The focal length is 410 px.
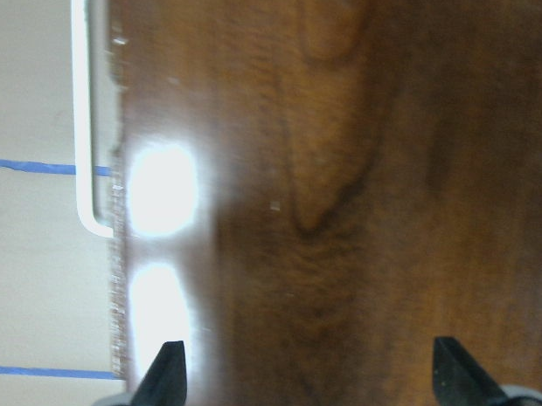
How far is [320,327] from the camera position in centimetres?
22.9

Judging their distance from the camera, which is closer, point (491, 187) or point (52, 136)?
point (491, 187)

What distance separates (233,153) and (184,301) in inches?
3.37

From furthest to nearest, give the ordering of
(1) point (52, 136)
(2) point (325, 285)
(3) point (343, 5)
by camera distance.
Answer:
(1) point (52, 136) → (2) point (325, 285) → (3) point (343, 5)

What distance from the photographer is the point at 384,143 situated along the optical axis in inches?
8.21

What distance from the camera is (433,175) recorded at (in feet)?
0.70

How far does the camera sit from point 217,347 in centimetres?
22.8

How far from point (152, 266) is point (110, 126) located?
0.809 feet

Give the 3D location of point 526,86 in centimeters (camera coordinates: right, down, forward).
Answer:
(13.0, -5.9, 20.5)

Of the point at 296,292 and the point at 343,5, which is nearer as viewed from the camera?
the point at 343,5

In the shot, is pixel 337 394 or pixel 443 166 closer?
pixel 443 166

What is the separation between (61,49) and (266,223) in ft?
1.04

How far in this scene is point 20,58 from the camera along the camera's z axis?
399 millimetres

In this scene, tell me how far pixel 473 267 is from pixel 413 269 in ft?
0.11

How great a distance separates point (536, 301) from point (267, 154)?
175 mm

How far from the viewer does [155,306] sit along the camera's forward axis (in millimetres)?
222

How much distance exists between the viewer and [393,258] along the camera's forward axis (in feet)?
0.73

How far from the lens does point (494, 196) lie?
8.50 inches

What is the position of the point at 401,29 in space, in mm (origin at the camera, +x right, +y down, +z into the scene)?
(64, -85, 198)

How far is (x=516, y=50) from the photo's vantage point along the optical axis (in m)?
0.20

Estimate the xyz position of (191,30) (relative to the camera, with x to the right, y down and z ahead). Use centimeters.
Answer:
(-3.8, -8.3, 19.5)

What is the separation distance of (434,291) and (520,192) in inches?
2.76

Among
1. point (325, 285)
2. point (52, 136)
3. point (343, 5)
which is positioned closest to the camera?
point (343, 5)
